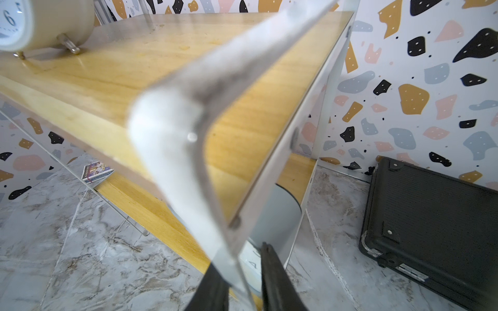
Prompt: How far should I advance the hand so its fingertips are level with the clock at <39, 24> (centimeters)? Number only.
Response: 8.9

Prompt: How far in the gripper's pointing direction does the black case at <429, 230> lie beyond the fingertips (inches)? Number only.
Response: 5.6

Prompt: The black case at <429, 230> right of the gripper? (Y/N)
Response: Y

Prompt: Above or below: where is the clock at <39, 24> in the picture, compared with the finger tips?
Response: above

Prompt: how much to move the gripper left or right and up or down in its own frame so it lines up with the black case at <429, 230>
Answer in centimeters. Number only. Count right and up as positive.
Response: (29.9, -14.2)

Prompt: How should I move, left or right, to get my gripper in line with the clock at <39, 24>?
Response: left

